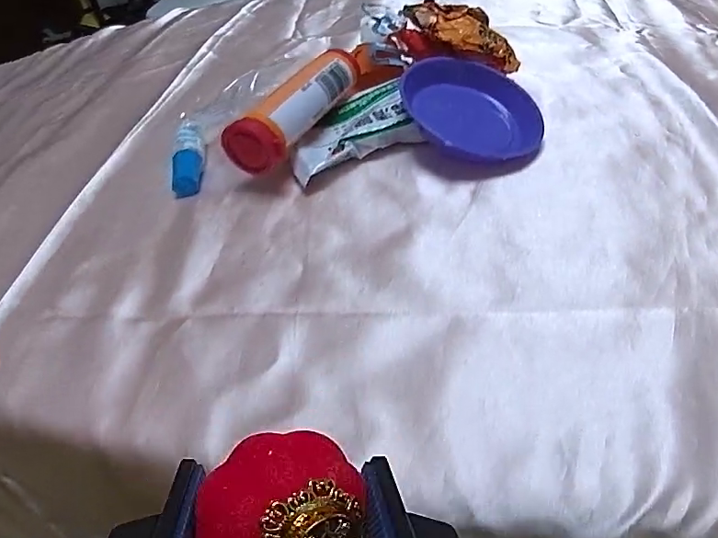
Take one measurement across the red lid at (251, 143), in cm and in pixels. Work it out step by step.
Actual span ~ 3.0 cm
Edges: (231, 123), (274, 166)
Span in the image = sqrt((274 - 231)**2 + (166 - 123)**2) = 61 px
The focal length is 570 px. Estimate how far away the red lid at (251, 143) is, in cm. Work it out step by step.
Depth = focal length * actual span / span in the image = 570 * 3.0 / 61 = 28.0 cm
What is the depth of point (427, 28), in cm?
26.8
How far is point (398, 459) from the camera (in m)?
0.173
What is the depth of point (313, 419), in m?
0.190
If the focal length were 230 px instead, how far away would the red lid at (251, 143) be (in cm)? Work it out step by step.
Depth = focal length * actual span / span in the image = 230 * 3.0 / 61 = 11.3 cm
